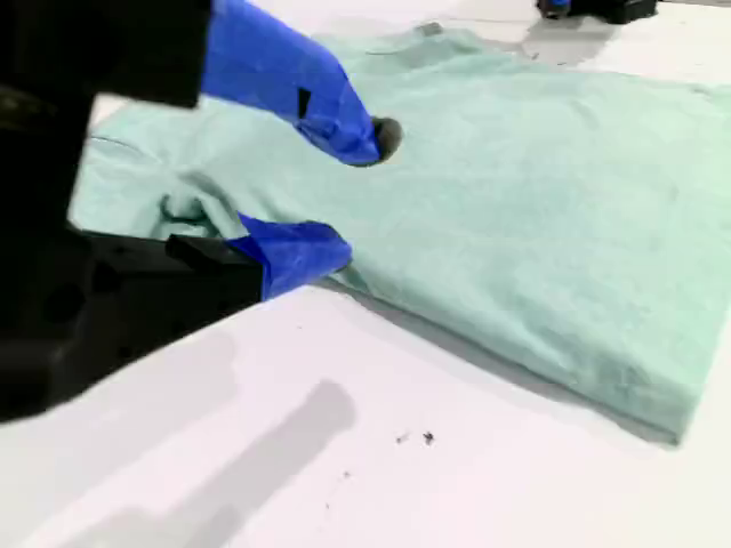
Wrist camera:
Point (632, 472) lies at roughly 5 inches from the camera.
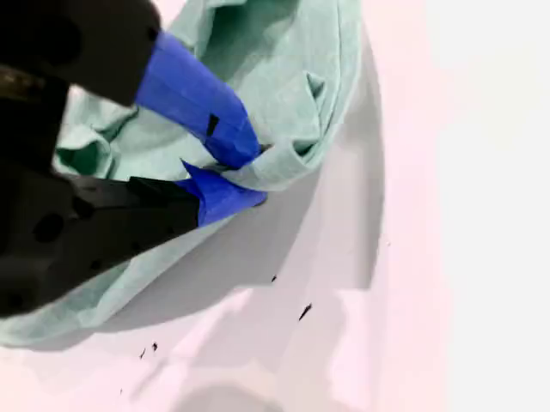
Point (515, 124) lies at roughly 4 inches from the camera.
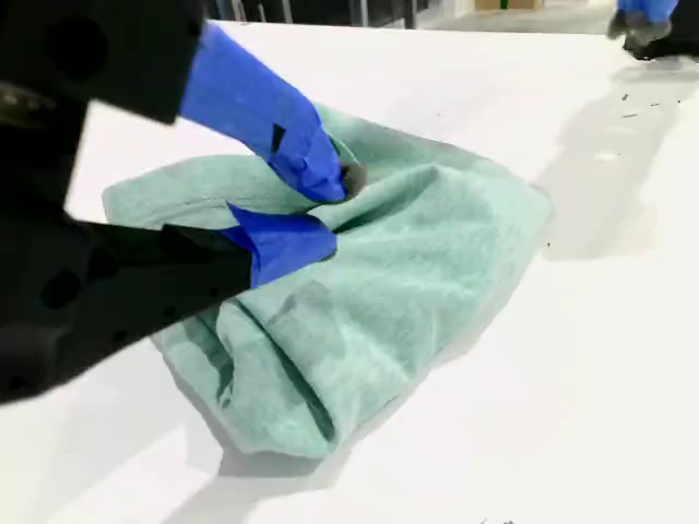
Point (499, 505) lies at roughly 3 inches from the camera.
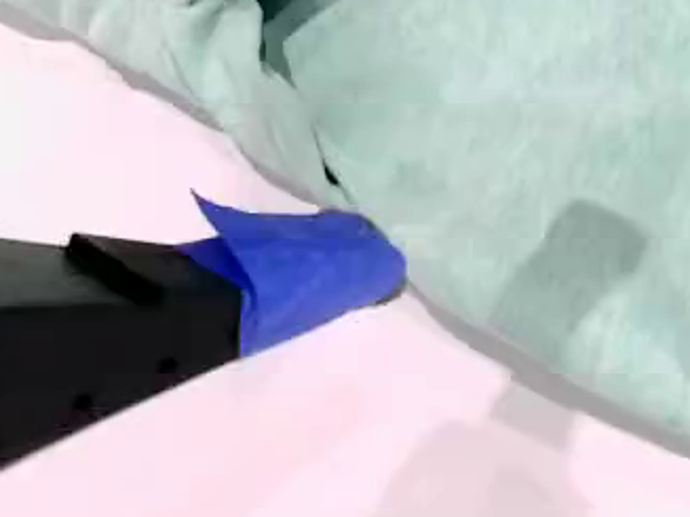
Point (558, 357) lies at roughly 4 inches from the camera.
